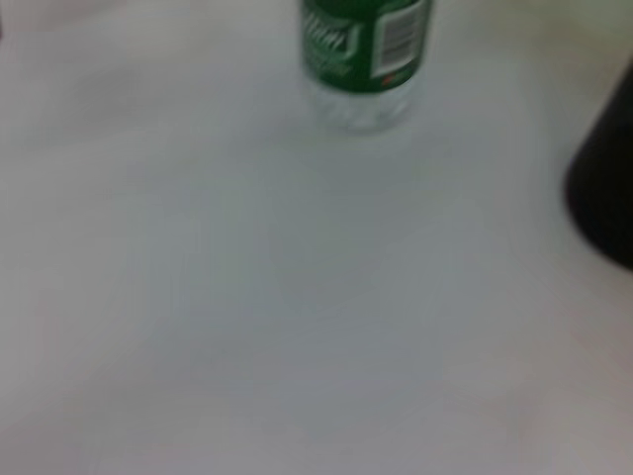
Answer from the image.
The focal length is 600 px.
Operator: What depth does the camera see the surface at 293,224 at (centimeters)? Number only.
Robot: 27.9
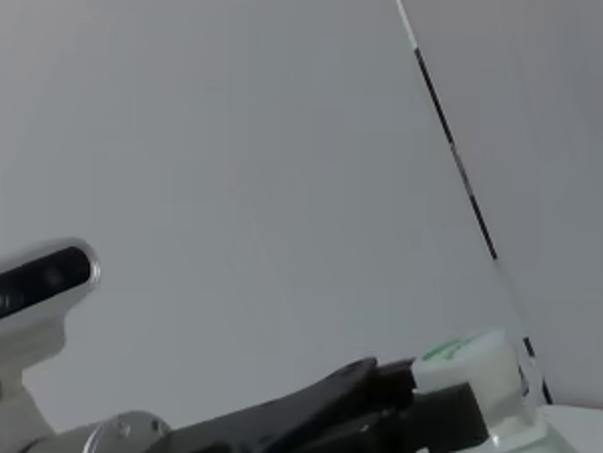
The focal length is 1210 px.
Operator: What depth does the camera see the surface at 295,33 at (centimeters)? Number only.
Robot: 94.7
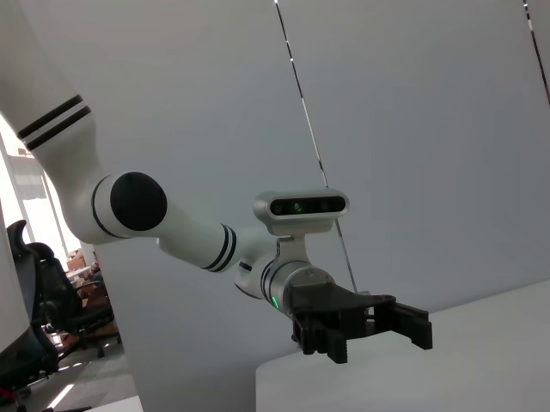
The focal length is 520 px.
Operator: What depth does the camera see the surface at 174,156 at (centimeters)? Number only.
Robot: 88.4
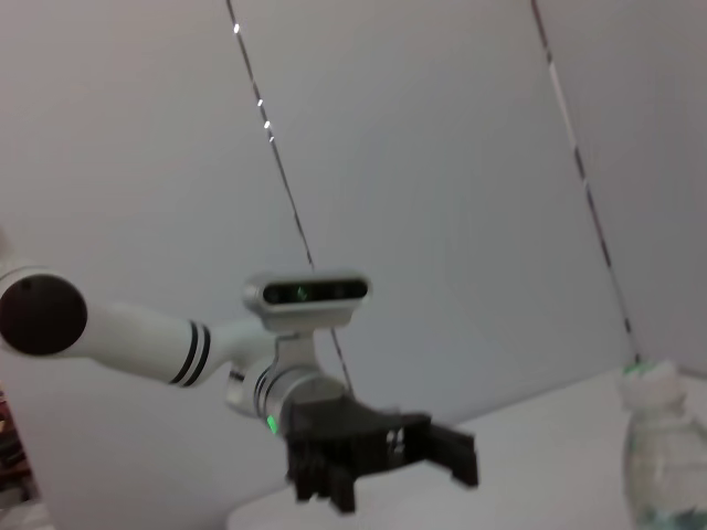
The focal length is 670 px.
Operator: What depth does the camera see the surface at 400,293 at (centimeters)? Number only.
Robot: 91.1
